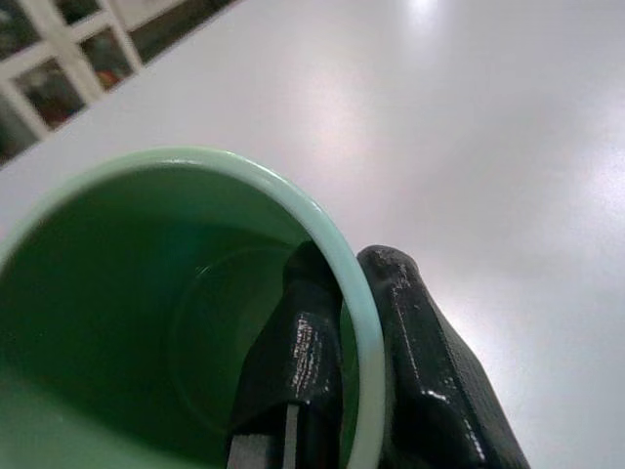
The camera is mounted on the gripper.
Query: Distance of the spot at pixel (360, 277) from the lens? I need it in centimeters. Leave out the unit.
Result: 7.1
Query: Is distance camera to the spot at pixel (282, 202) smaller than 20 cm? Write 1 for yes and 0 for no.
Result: 1
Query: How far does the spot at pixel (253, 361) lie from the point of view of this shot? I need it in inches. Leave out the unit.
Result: 2.5
